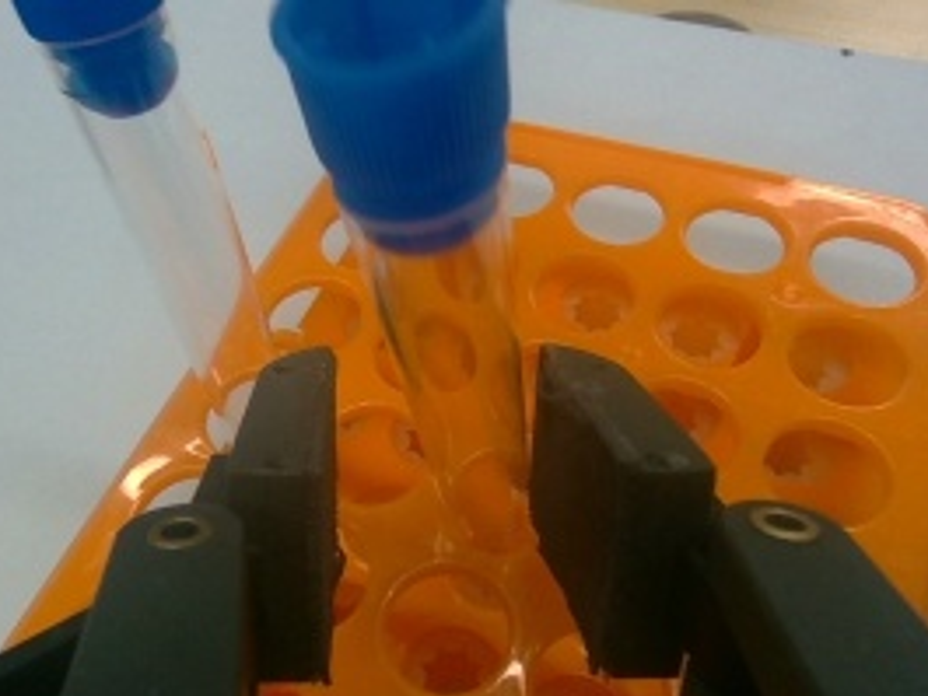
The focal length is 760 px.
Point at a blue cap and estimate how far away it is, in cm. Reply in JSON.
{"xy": [393, 61], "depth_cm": 4.9}
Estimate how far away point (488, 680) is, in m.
0.11
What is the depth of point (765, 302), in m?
0.14
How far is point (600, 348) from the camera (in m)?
0.14
